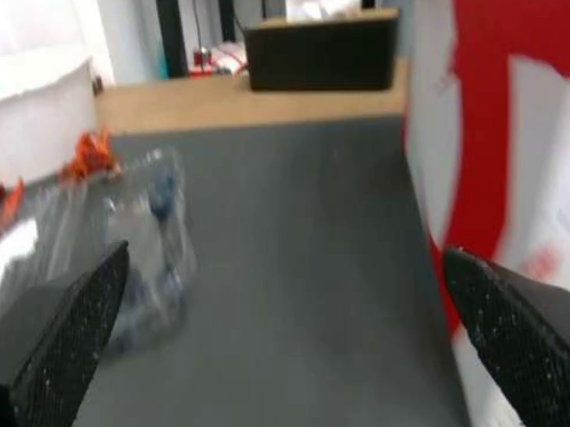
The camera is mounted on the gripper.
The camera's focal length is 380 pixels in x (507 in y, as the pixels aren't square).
Q1. Range to the bag seen at x=522, y=112?
A1. 13.5cm

Q2. Estimate the distance that separates the surface at x=178, y=327 and the container seen at x=148, y=252.
A2. 7.8cm

